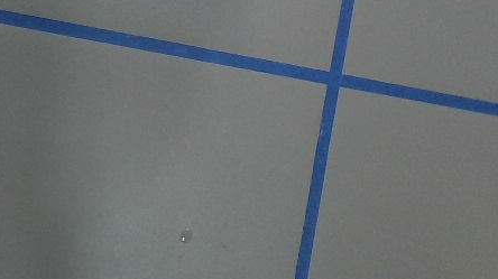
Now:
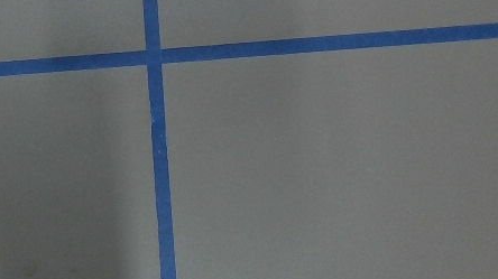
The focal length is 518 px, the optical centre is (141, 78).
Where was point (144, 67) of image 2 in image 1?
[325, 85]
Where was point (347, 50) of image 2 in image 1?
[485, 115]
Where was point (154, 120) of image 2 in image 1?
[319, 133]
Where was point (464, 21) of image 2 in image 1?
out of view
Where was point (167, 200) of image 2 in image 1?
[313, 203]
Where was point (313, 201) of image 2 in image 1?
[429, 230]
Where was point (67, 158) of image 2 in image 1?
[238, 147]
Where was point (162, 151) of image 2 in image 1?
[319, 161]
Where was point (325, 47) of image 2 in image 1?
[470, 107]
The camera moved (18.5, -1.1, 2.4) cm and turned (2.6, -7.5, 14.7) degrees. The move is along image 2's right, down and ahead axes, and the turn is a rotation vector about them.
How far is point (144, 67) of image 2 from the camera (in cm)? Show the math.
Same point in image 1: (325, 85)
Lens distortion: small
With the camera's turn undone = (325, 85) rotated by (-2.6, 7.5, -14.7) degrees = (403, 51)
Disparity in x = 403 - 144 = 259 px
Pixels from centre = 403 - 141 = 262 px
Depth = (focal length · move right - pixels from centre · move ahead) / disparity = (518 · 18.5 - 262 · 2.4) / 259 = (9583 - 628.8) / 259 = 8954.2 / 259 = 34.6 cm
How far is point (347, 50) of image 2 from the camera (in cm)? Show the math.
Same point in image 1: (485, 115)
Lens distortion: small
With the camera's turn undone = (485, 115) rotated by (-2.6, 7.5, -14.7) degrees = (593, 36)
Disparity in x = 593 - 347 = 246 px
Pixels from centre = 593 - 141 = 452 px
Depth = (focal length · move right - pixels from centre · move ahead) / disparity = (518 · 18.5 - 452 · 2.4) / 246 = (9583 - 1084.8) / 246 = 8498.2 / 246 = 34.5 cm
